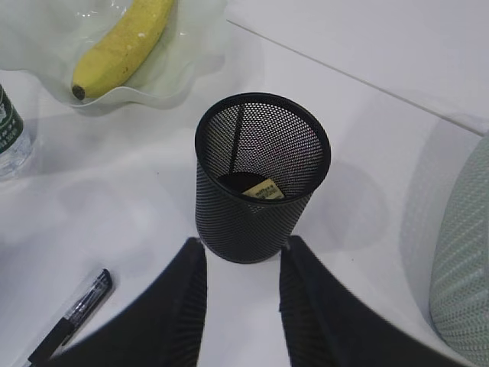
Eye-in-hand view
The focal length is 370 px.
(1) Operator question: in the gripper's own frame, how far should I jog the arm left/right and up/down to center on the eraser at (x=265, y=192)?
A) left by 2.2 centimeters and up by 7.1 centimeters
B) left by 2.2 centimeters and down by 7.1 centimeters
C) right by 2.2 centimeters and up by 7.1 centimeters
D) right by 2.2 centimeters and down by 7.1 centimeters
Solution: D
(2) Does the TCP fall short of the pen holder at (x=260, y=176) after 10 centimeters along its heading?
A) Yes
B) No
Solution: A
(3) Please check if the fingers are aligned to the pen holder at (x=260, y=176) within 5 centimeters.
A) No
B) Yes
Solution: A
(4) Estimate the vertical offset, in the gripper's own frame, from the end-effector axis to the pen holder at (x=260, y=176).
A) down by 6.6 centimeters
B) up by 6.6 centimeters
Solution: A
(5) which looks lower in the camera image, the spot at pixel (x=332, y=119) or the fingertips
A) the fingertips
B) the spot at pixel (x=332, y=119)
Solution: A
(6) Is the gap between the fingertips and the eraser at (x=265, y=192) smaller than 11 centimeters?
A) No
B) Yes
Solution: A
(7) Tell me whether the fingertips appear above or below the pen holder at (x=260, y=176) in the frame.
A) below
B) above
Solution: A
